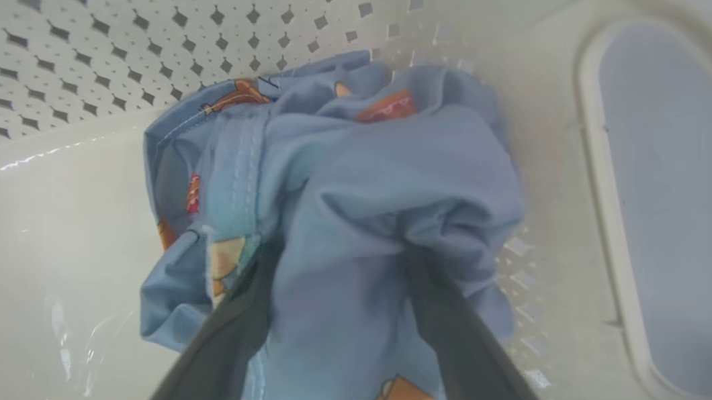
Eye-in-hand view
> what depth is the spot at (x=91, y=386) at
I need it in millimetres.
167
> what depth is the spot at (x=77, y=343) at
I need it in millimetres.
165
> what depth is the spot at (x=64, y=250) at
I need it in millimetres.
164
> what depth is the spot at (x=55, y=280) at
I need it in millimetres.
163
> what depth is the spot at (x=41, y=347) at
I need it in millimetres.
161
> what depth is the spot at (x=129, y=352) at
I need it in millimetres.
171
